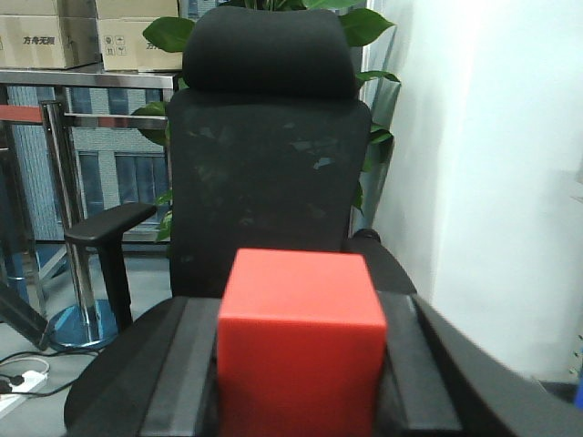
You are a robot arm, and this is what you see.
more distant: pixel (x=460, y=198) or the magnetic block at (x=301, y=340): pixel (x=460, y=198)
less depth (pixel (x=122, y=312) vs pixel (x=377, y=381)): pixel (x=377, y=381)
pixel (x=316, y=414) observed depth (m): 0.085
pixel (x=243, y=391) depth value (m): 0.085
pixel (x=295, y=20) camera range (m): 0.988
Distance (pixel (x=295, y=20), the magnetic block at (x=301, y=340)) (m): 0.999
